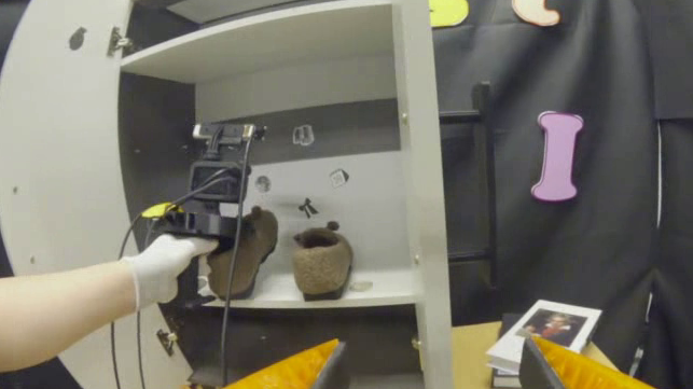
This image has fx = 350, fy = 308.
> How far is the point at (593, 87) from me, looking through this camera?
Close to 0.83 metres.
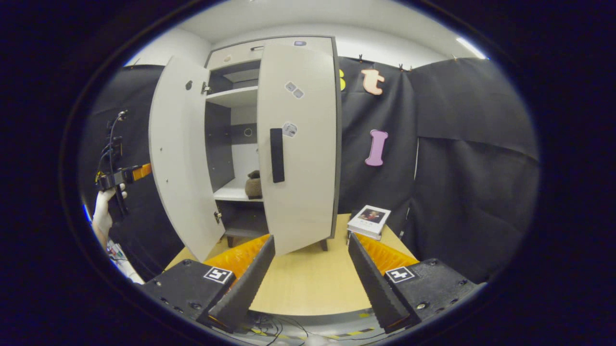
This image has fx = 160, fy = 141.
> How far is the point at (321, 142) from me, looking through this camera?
Close to 0.46 metres.
